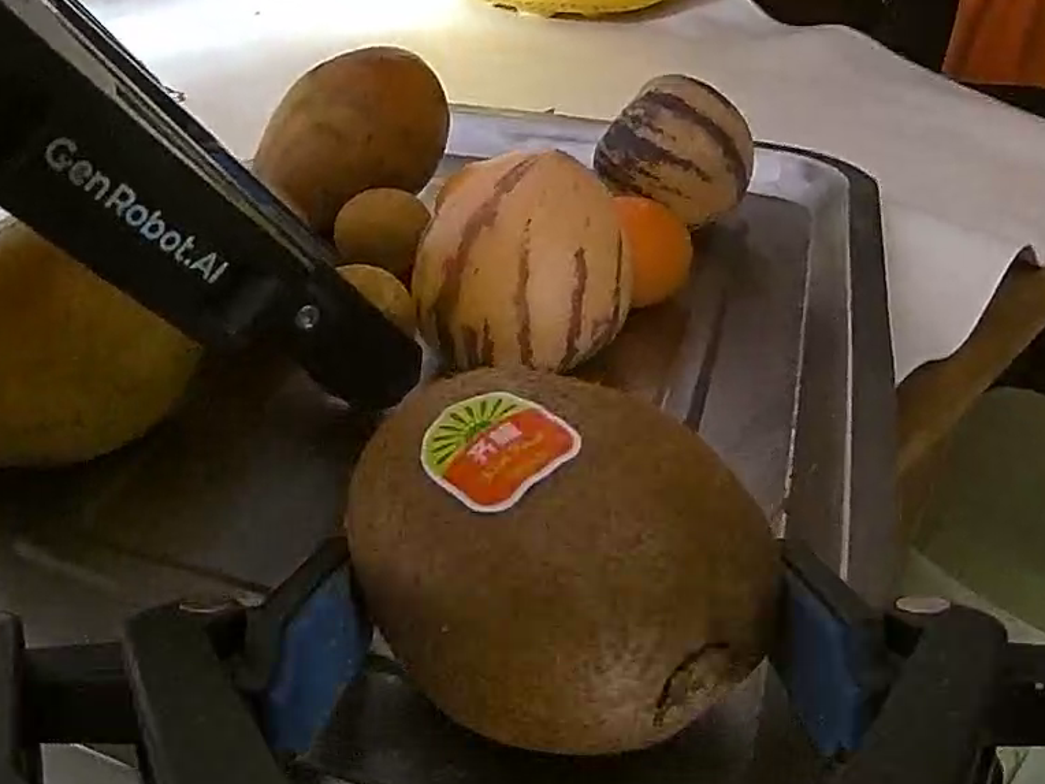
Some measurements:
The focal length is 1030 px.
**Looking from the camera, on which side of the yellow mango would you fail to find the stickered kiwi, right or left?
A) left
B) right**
A

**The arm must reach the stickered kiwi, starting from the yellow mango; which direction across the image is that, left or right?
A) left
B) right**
B

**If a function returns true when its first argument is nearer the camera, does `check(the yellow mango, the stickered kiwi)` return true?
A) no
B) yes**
A

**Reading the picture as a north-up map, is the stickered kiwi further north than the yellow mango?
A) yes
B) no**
B

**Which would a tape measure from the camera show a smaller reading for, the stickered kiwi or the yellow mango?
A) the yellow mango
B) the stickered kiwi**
B

